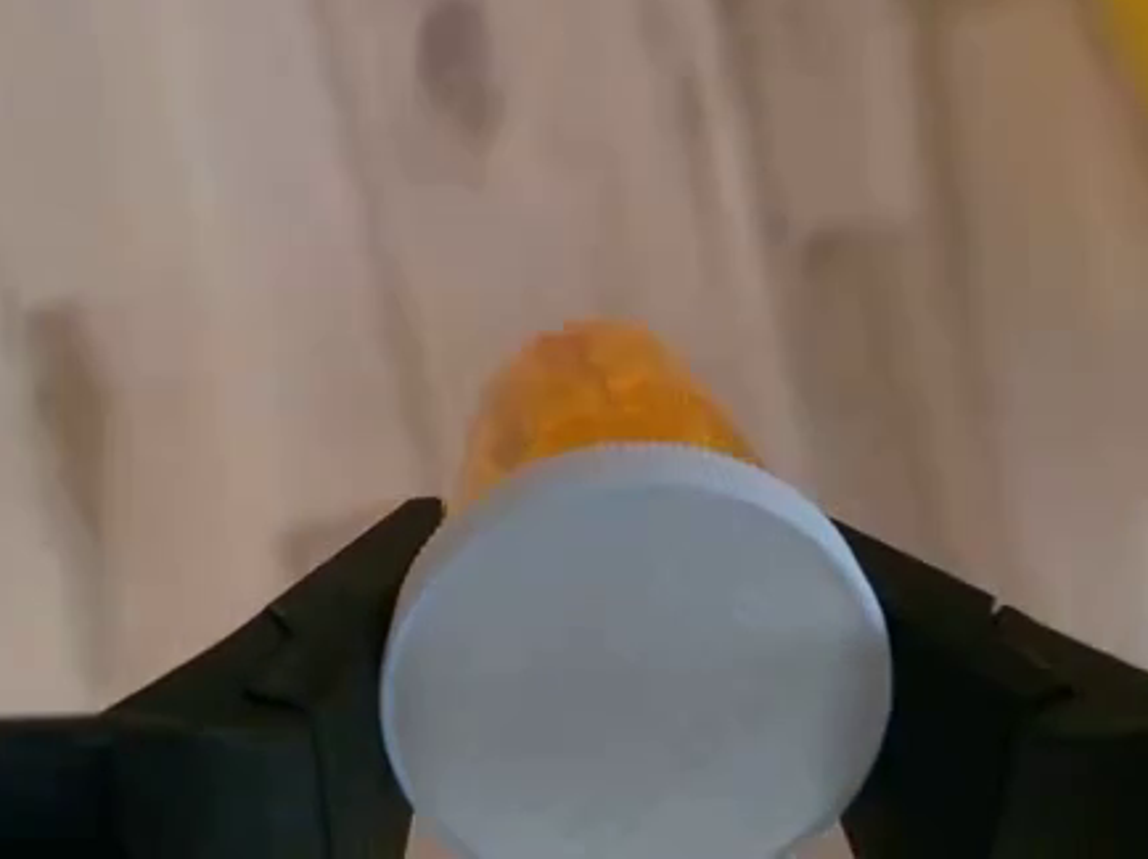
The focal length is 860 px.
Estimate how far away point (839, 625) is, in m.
0.071
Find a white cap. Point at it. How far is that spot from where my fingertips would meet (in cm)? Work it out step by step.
Where the fingertips would meet: pixel (619, 533), depth ~ 10.9 cm
White cap: pixel (636, 677), depth ~ 7.2 cm
Ahead = object depth - fingertip depth = 7.2 - 10.9 = -3.7 cm
Right of the fingertips ~ -0.2 cm
Down from the fingertips ~ 0.6 cm
Distance = sqrt(ahead**2 + right**2 + down**2) = sqrt((-3.7)**2 + (-0.2)**2 + 0.6**2) = 3.8 cm
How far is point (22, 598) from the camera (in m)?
0.201
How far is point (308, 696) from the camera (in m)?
0.062
